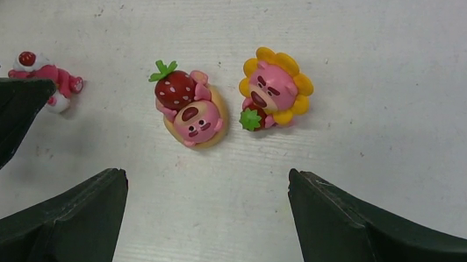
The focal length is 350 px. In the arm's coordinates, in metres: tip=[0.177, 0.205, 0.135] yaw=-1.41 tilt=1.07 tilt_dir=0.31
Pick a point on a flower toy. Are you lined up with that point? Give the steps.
Flower toy: at (276, 89)
Where the gripper would land, going straight down: (247, 173)
Offset right in the picture ≈ 0.028 m
Offset up in the picture ≈ 0.054 m
Picture right, in the arm's axes = (cos(yaw), sin(yaw)) = (cos(-1.41), sin(-1.41)) = (0.160, -0.987)
Picture up, in the arm's axes = (-sin(yaw), cos(yaw)) = (0.987, 0.160)
Move = offset right * picture right + offset up * picture up = 0.028 * (0.160, -0.987) + 0.054 * (0.987, 0.160) = (0.058, -0.019) m
Goal = tip + move = (0.177, 0.205) + (0.058, -0.019) = (0.235, 0.186) m
Distance to move = sqrt(0.058^2 + (-0.019)^2) = 0.061 m
Lined up (within 0.02 m)? 0.061 >= 0.02, so no
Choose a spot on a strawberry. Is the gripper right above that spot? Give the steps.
Strawberry: at (174, 90)
Where the gripper would land, going straight down: (247, 173)
Offset right in the picture ≈ -0.046 m
Offset up in the picture ≈ 0.059 m
Picture right, in the arm's axes = (cos(yaw), sin(yaw)) = (cos(-1.41), sin(-1.41)) = (0.160, -0.987)
Picture up, in the arm's axes = (-sin(yaw), cos(yaw)) = (0.987, 0.160)
Move = offset right * picture right + offset up * picture up = -0.046 * (0.160, -0.987) + 0.059 * (0.987, 0.160) = (0.051, 0.055) m
Goal = tip + move = (0.177, 0.205) + (0.051, 0.055) = (0.228, 0.260) m
Distance to move = sqrt(0.051^2 + 0.055^2) = 0.075 m
Lined up (within 0.02 m)? 0.075 >= 0.02, so no
